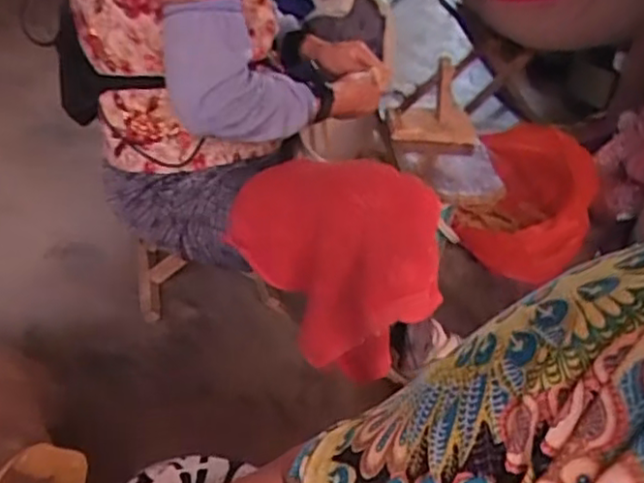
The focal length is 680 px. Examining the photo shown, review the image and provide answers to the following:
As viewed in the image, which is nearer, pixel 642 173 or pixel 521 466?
pixel 521 466

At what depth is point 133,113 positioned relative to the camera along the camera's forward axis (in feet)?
3.11

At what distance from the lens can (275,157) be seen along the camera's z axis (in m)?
1.06

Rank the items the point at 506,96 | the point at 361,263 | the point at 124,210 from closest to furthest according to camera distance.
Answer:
1. the point at 361,263
2. the point at 124,210
3. the point at 506,96

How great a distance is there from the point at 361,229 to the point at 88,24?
44.2 cm

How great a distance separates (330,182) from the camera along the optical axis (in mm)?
807

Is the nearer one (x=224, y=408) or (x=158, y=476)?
(x=158, y=476)

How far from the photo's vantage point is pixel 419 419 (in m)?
0.28

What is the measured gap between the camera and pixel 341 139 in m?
1.30

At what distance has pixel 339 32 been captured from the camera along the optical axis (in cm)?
125.8

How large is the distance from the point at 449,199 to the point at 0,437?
2.255ft

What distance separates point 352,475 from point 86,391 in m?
0.83

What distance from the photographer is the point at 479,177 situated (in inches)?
41.67

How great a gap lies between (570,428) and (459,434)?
5.1 centimetres

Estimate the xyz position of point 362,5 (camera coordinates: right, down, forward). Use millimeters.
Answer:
(79, -457, 1305)

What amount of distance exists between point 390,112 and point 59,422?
0.74 meters

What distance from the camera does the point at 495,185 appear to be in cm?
104.4

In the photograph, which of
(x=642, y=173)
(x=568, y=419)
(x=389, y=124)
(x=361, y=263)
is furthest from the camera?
(x=642, y=173)

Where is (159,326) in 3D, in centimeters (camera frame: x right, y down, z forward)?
(-29.0, 15.2, 120.3)

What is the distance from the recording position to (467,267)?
1355mm

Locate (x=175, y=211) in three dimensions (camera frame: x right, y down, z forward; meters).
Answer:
(-0.213, -0.044, 0.982)

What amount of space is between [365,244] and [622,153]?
99.6 centimetres
